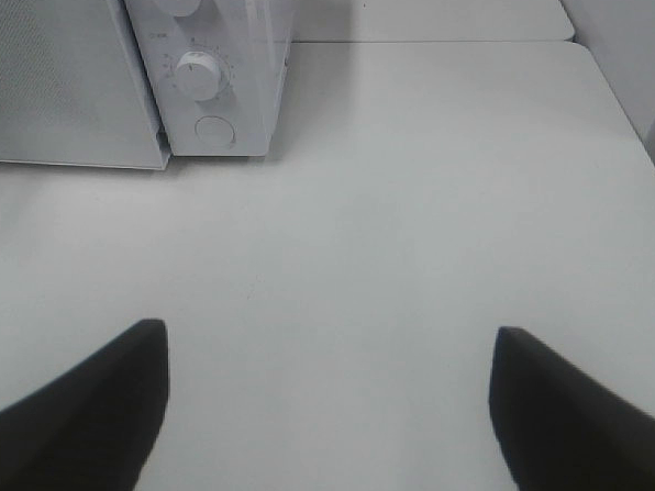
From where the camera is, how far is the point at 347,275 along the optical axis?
16.99 inches

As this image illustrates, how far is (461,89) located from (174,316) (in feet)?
1.264

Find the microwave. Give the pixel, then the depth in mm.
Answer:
[220,52], 436 mm

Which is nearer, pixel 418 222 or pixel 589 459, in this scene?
pixel 589 459

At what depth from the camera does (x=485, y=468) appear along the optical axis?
333 mm

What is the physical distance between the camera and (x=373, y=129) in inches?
21.82

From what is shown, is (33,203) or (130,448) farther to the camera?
(33,203)

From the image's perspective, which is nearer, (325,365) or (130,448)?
(130,448)

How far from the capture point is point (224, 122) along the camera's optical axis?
48.9 centimetres

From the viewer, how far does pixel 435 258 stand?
0.439 meters

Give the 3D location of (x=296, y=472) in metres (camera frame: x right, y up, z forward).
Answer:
(-0.019, -0.135, 0.337)

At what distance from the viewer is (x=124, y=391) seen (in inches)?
3.58

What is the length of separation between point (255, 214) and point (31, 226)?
193mm

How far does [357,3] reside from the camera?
2.411 ft

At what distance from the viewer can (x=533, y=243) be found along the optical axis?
0.446 meters

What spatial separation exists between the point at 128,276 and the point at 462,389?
0.266 metres

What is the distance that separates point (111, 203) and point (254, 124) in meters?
0.146

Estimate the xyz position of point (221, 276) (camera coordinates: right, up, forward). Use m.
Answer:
(-0.083, -0.024, 0.436)
